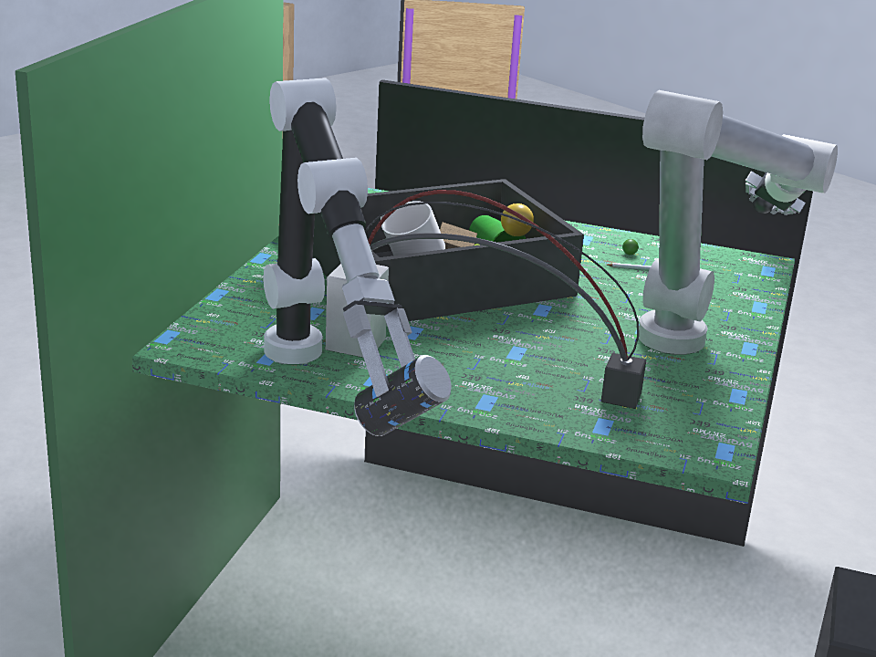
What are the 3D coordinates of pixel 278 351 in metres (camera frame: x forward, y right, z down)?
(2.048, -0.250, 0.036)

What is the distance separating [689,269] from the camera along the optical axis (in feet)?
6.90

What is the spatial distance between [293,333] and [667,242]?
24.00 inches

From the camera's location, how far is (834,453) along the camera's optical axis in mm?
3593

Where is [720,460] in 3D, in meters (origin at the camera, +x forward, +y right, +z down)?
(1.874, 0.405, 0.189)

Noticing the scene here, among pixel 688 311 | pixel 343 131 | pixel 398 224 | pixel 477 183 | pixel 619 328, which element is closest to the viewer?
pixel 619 328

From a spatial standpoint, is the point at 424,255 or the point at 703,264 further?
the point at 703,264

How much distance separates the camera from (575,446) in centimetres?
188.4

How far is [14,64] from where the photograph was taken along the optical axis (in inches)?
217.29

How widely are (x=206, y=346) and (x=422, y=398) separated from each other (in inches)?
22.32

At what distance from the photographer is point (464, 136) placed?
9.718 feet

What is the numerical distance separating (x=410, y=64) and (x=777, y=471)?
6.625ft

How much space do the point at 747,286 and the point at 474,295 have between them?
21.61 inches

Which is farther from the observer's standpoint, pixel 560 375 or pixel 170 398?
pixel 170 398

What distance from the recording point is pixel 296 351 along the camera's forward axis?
204.5 centimetres

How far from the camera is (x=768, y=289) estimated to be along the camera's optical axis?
2439 mm

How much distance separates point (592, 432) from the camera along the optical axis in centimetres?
192.5

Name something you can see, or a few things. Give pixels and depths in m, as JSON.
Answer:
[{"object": "ball", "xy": [630, 246], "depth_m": 2.533}]
